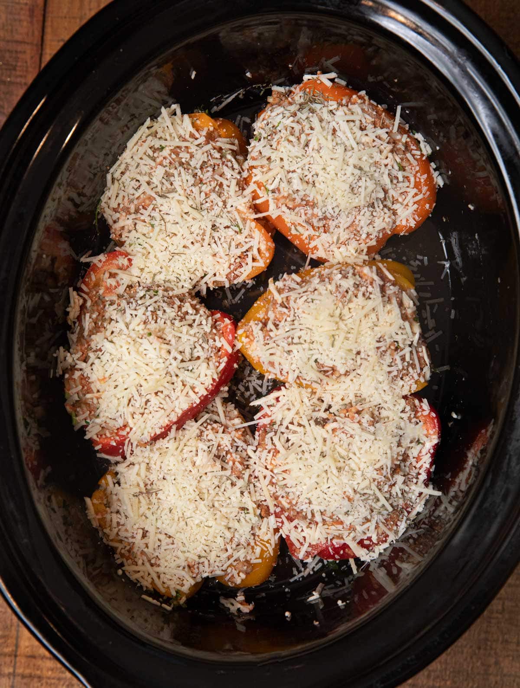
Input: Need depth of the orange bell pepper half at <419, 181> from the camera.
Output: 0.42 m
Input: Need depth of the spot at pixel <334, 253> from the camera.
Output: 0.42 m
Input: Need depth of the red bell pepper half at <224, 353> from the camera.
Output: 0.42 m
